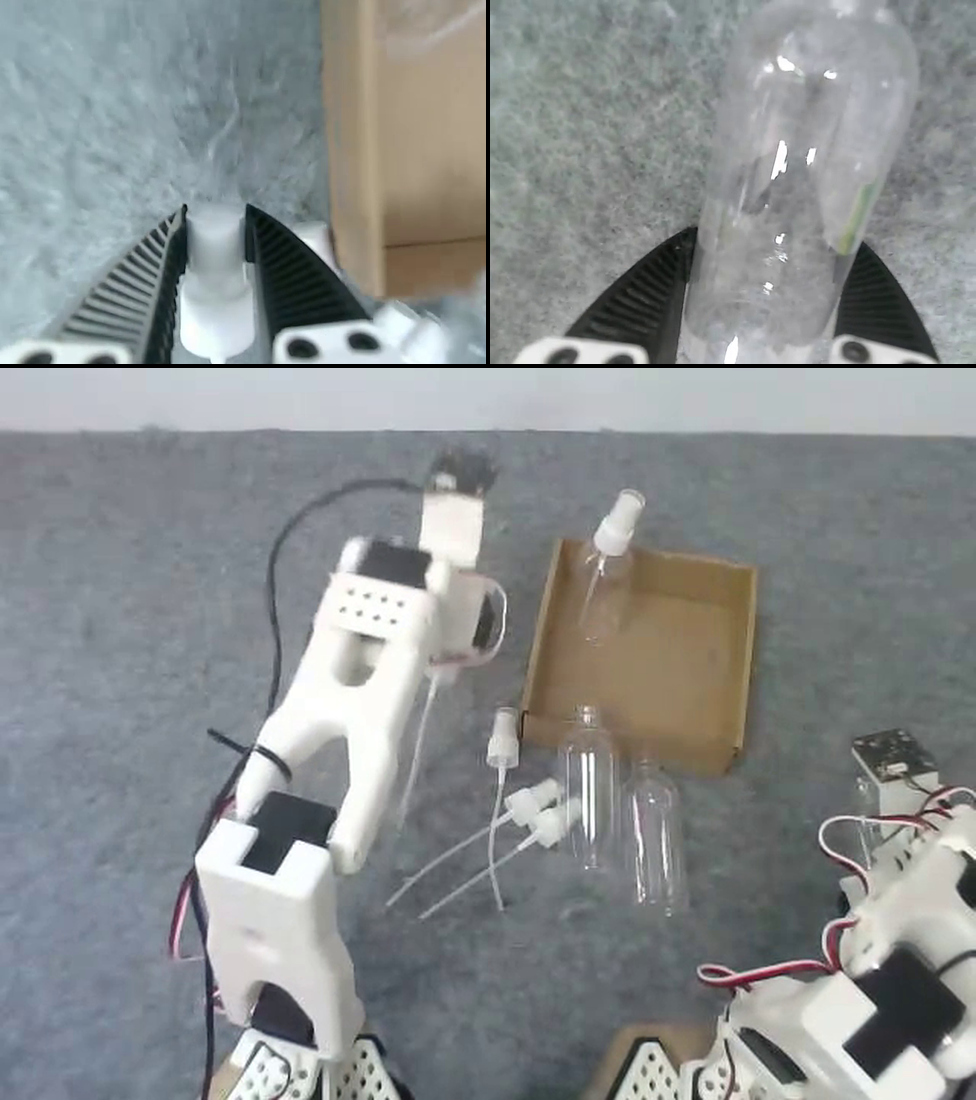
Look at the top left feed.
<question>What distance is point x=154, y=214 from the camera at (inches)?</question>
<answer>7.6</answer>
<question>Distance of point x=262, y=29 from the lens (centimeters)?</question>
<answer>18.3</answer>
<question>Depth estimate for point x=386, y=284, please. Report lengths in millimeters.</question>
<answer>171</answer>
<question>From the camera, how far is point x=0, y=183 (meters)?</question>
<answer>0.193</answer>
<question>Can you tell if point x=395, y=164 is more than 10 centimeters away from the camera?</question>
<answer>Yes.</answer>
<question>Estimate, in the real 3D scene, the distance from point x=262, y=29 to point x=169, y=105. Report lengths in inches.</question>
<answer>2.3</answer>
